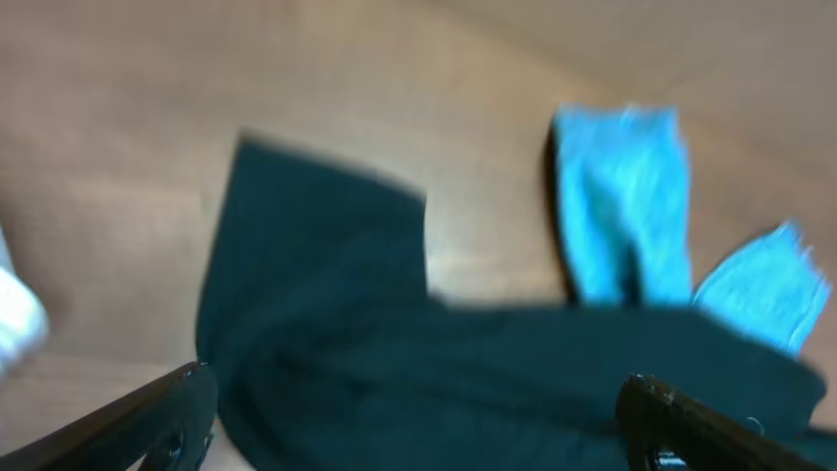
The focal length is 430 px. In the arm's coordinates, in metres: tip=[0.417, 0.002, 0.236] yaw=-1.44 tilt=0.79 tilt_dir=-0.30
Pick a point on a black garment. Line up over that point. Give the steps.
Black garment: pixel (379, 380)
Spot straight below the gripper: (291, 355)
Error right in the image ≈ 0.067 m
Error up in the image ≈ -0.019 m
Image right, in the arm's axes = (cos(yaw), sin(yaw)) = (cos(-1.44), sin(-1.44)) = (0.130, -0.991)
Image up, in the arm's axes = (-sin(yaw), cos(yaw)) = (0.991, 0.130)
Move = error right * image right + error up * image up = 0.067 * (0.130, -0.991) + (-0.019) * (0.991, 0.130) = (-0.010, -0.069) m
Goal = tip + move = (0.417, 0.002) + (-0.010, -0.069) = (0.407, -0.067) m
Length of the move = sqrt((-0.010)^2 + (-0.069)^2) = 0.070 m
Lined up already (within 0.02 m)? 0.070 >= 0.02, so no
